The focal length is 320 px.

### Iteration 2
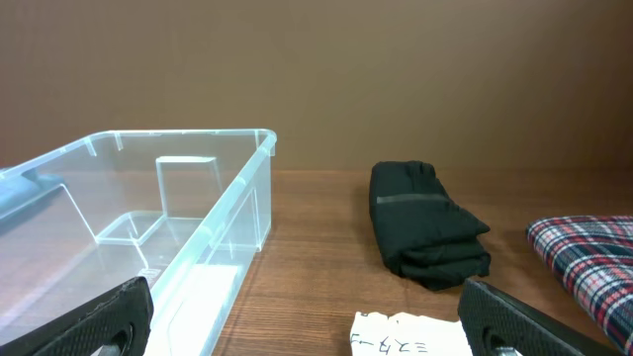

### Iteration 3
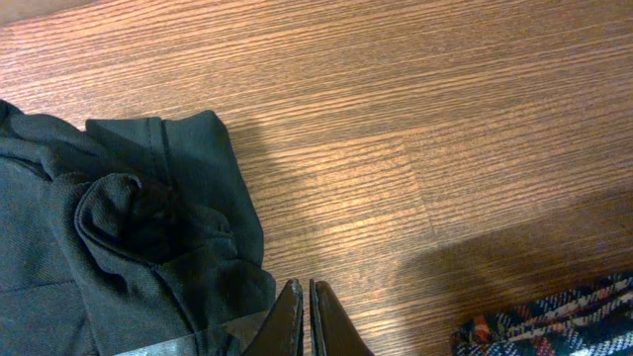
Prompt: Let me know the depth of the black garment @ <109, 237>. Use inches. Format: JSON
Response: {"value_in": 3.9}

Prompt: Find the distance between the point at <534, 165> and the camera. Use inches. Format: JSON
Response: {"value_in": 7.0}

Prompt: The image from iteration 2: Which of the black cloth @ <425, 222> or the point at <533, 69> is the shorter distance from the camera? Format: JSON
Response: {"value": "black cloth @ <425, 222>"}

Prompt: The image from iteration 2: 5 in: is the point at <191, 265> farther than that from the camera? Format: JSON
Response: {"value": true}

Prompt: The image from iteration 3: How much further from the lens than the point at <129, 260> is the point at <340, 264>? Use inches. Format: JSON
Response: {"value_in": 2.6}

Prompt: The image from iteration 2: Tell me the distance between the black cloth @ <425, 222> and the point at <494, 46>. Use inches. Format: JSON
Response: {"value_in": 13.1}

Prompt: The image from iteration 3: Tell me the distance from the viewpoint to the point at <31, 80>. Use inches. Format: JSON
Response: {"value_in": 7.4}

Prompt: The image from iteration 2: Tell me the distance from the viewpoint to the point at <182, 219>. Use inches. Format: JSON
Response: {"value_in": 19.1}

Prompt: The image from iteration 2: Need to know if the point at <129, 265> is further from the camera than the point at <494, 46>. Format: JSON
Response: {"value": false}

